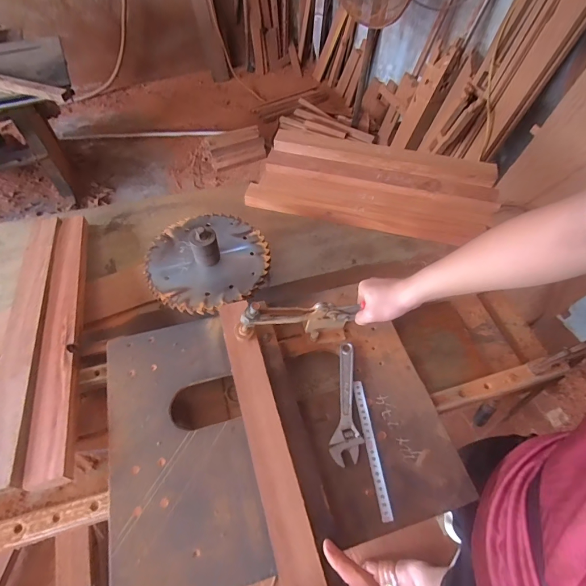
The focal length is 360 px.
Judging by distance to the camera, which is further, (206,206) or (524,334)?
(206,206)

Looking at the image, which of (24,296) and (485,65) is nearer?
(24,296)

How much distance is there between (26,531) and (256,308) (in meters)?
0.44

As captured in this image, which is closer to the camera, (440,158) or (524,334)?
(524,334)

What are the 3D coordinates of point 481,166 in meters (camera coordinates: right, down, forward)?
(0.459, -0.308, 0.878)

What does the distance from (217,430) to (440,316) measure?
488 mm

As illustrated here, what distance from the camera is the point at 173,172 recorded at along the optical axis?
89.18 inches

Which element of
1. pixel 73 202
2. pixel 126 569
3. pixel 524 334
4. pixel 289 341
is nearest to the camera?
pixel 126 569

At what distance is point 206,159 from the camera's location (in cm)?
230.6

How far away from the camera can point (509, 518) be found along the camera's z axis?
1.465ft

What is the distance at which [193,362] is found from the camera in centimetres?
62.3

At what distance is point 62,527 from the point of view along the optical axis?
1.665 feet

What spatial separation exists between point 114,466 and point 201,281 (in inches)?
12.88

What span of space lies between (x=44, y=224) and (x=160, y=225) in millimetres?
261

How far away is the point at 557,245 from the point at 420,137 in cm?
155.6

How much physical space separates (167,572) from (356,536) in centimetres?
24.8

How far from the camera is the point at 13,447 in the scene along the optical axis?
20.22 inches

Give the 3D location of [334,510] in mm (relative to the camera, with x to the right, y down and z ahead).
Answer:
(56, 296, 490)

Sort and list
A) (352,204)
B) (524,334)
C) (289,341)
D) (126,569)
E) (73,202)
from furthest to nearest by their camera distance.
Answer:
(73,202) → (352,204) → (524,334) → (289,341) → (126,569)

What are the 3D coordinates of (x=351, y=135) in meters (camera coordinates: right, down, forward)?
(0.369, -0.985, 2.261)

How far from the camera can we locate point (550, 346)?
5.211ft

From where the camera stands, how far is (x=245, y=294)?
2.211 ft

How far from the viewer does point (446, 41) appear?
5.660 feet
